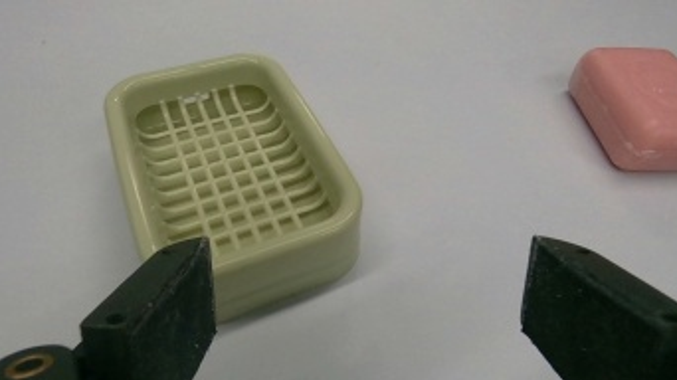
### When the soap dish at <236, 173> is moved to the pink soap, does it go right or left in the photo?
Right.

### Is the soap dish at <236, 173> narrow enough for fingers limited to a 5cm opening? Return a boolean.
False

